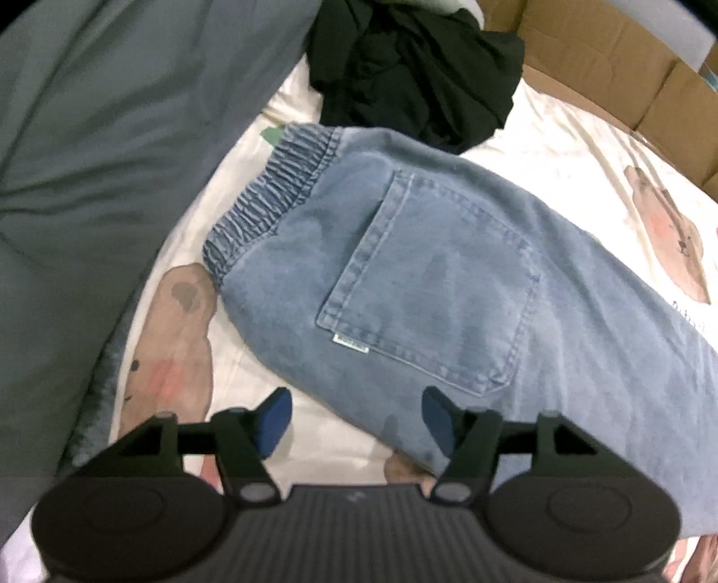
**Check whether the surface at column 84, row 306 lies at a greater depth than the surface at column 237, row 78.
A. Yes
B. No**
B. No

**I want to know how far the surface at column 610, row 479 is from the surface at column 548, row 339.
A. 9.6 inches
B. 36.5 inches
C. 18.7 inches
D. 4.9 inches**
A. 9.6 inches

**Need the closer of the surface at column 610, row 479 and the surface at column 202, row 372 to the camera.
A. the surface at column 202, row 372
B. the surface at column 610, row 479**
B. the surface at column 610, row 479

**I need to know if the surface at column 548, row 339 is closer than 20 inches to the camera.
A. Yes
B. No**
A. Yes

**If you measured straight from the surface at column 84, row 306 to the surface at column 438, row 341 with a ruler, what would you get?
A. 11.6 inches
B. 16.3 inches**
A. 11.6 inches

